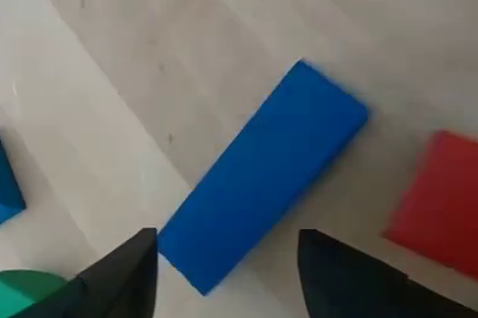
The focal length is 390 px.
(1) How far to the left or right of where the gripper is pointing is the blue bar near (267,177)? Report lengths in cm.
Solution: right by 0.9
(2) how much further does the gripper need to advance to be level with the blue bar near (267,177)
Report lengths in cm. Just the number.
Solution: 0.6
